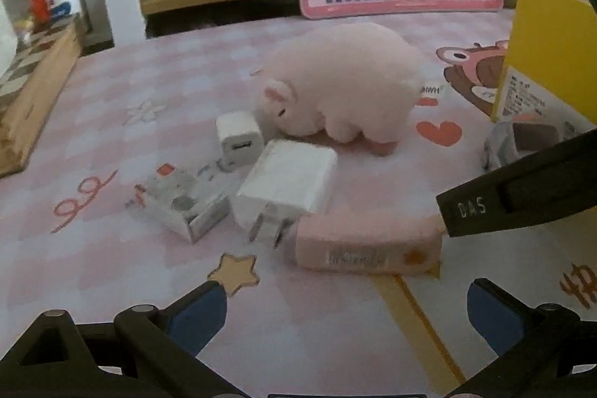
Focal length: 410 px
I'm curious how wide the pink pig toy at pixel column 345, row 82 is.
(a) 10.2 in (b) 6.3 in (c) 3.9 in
c
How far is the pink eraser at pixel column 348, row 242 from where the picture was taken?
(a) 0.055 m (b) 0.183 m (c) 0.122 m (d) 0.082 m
b
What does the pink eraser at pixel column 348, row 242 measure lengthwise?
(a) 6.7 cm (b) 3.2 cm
a
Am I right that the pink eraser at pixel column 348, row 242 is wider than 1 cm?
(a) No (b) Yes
b
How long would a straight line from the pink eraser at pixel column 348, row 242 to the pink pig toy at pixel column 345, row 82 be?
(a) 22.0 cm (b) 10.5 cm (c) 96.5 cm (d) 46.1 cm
b
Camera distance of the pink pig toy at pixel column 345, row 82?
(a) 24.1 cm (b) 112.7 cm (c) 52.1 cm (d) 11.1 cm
a
